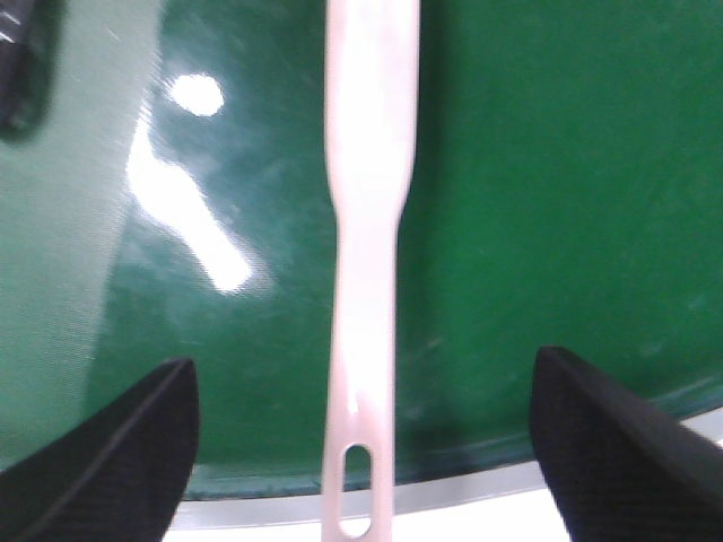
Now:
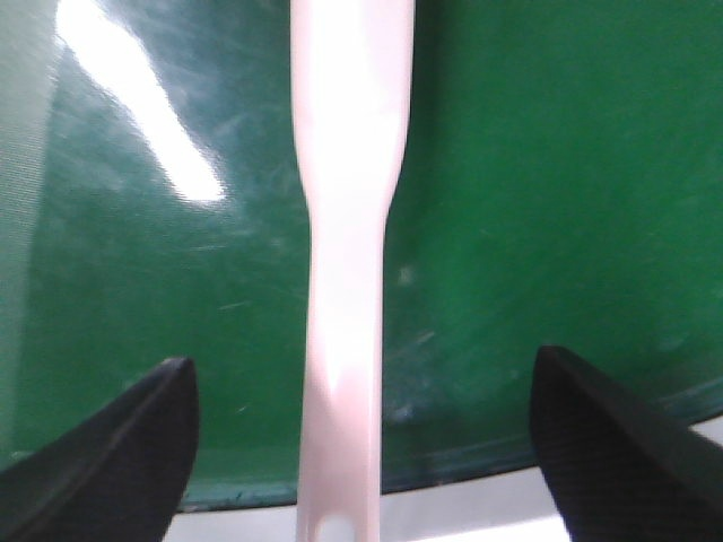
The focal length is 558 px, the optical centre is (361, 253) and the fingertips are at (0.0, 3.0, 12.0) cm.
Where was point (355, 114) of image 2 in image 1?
[373, 142]
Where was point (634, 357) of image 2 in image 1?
[621, 361]
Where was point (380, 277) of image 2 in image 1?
[393, 275]
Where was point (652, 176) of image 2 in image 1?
[621, 206]
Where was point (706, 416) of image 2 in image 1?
[691, 416]
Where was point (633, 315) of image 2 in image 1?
[616, 324]
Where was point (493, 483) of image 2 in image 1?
[493, 475]
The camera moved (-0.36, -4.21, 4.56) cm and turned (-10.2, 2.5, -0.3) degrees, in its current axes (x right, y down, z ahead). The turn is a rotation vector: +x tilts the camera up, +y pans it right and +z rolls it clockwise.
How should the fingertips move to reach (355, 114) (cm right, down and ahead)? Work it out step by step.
In image 1: (373, 142)
Lens distortion: small
Corrected for the turn = (373, 142) rotated by (10.2, -2.5, 0.3) degrees = (349, 34)
Shift in y = 34 - 114 = -80 px
Pixels from centre = 34 - 253 = -219 px
Depth = (focal length * move down - pixels from centre * move ahead) / shift = (558 * (-4.21) - (-219) * 4.56) / (-80) = (-2349.18 - (-998.64)) / (-80) = -1350.54 / (-80) = 16.9 cm
Right of the camera = (x - centre x) * depth / focal length = (355 - 361) * 16.9 / 558 = -0.2 cm
Down from the camera = (y - centre y) * depth / focal length = (114 - 253) * 16.9 / 558 = -4.2 cm
Offset = (right, down, depth) - fingertips = (-0.2, -4.2, 16.9) - (0.0, 3.0, 12.0) = (-0.2, -7.2, 4.9) cm
Between the fingers? no
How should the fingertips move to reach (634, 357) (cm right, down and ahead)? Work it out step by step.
In image 1: (621, 361)
Lens distortion: small
Corrected for the turn = (621, 361) rotated by (10.2, -2.5, 0.3) degrees = (587, 261)
Shift in y = 261 - 357 = -96 px
Pixels from centre = 261 - 253 = 8 px
Depth = (focal length * move down - pixels from centre * move ahead) / shift = (558 * (-4.21) - 8 * 4.56) / (-96) = (-2349.18 - 36.48) / (-96) = -2385.66 / (-96) = 24.9 cm
Right of the camera = (x - centre x) * depth / focal length = (634 - 361) * 24.9 / 558 = 12.2 cm
Down from the camera = (y - centre y) * depth / focal length = (357 - 253) * 24.9 / 558 = 4.6 cm
Offset = (right, down, depth) - fingertips = (12.2, 4.6, 24.9) - (0.0, 3.0, 12.0) = (12.2, 1.6, 12.9) cm
Between the fingers? no
